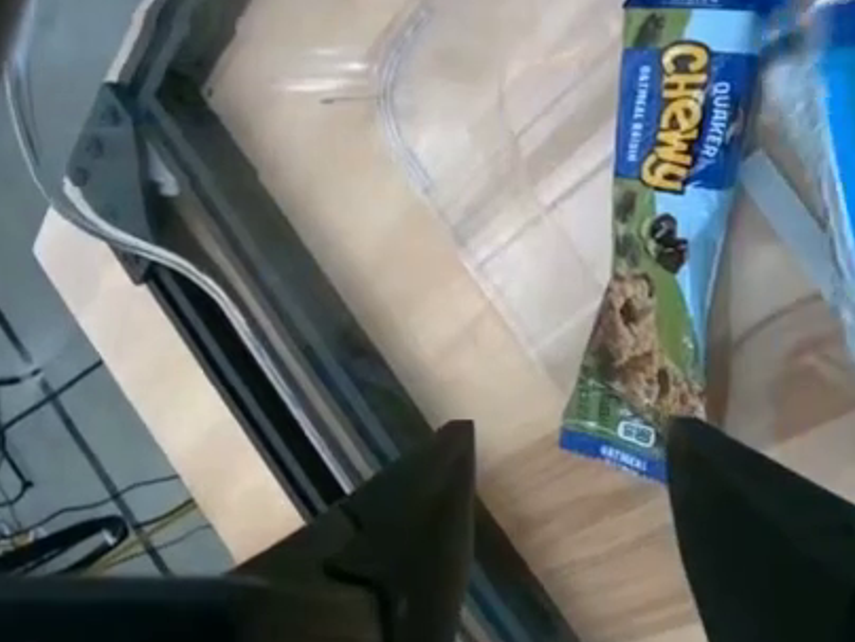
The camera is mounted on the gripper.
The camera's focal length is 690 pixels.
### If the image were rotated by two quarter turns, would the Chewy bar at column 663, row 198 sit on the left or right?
left

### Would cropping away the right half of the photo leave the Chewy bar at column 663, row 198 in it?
no

